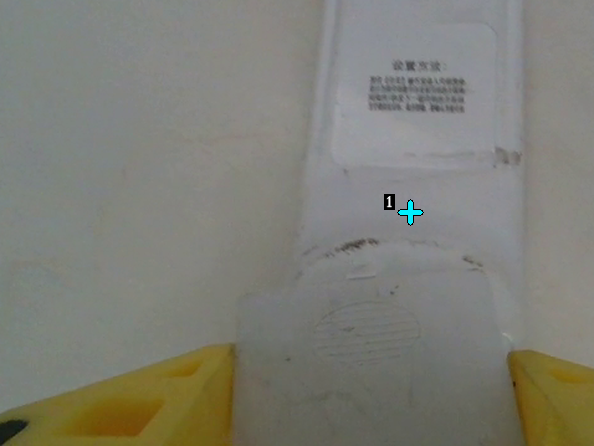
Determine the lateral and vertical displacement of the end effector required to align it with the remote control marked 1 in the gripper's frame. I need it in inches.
right: 0.3 and up: 0.7
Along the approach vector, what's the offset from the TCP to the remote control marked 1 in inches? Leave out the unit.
1.3
